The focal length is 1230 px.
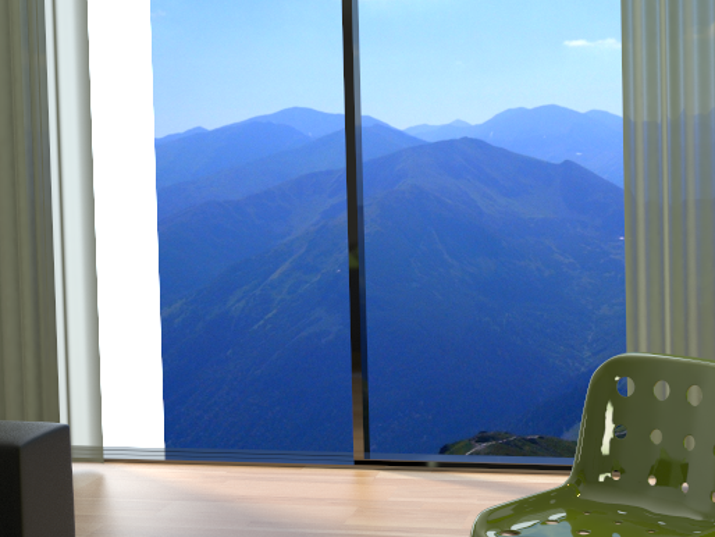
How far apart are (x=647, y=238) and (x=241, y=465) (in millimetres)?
1896

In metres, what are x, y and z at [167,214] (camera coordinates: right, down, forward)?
(-1.66, -0.47, 10.87)

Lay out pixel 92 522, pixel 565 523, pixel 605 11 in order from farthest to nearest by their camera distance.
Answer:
pixel 605 11 > pixel 92 522 > pixel 565 523

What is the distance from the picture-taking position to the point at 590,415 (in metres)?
2.91

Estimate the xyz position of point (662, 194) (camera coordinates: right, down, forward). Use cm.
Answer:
(113, -28, 453)

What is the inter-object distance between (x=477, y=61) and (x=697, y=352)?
22.1ft

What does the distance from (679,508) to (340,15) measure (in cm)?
878

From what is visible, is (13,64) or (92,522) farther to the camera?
(13,64)

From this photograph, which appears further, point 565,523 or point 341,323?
point 341,323

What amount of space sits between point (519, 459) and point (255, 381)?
21.2ft

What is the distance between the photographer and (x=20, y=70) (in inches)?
200

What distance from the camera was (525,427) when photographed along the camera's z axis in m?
11.1

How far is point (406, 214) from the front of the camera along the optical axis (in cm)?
1111

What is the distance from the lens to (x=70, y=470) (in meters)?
2.99

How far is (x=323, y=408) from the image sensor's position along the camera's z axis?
11292 millimetres

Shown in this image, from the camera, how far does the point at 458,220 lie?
36.3 feet

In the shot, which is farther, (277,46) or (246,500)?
(277,46)

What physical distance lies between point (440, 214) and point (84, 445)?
632 cm

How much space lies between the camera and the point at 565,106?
1078 cm

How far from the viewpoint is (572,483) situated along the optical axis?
290 centimetres

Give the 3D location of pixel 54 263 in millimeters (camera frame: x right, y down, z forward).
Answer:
(-1248, -22, 5140)

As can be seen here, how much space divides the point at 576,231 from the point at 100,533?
7.30 m

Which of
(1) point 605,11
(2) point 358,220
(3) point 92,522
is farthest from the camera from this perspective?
(1) point 605,11
